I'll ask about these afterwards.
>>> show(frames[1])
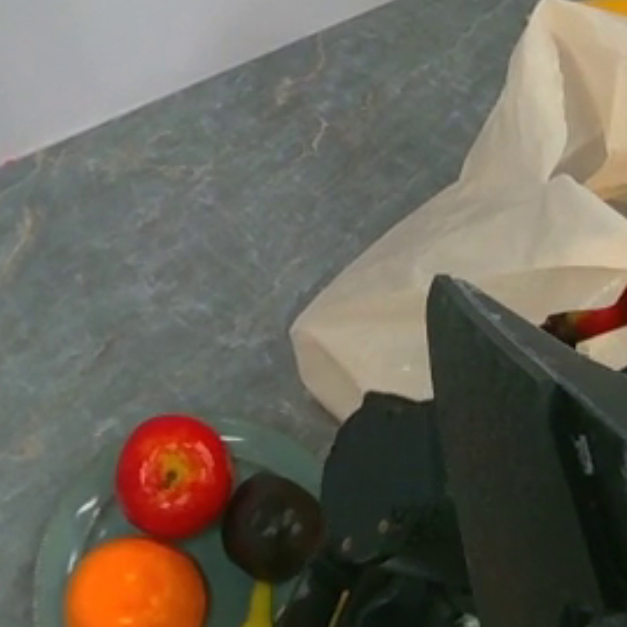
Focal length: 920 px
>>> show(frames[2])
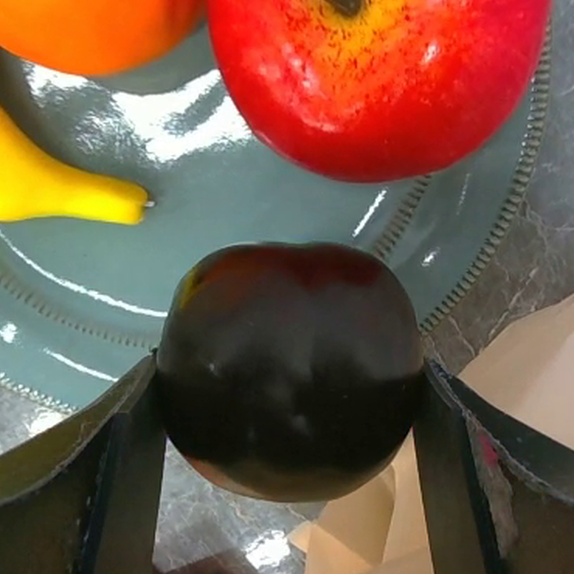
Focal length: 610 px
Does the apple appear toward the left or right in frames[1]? left
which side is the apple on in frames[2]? right
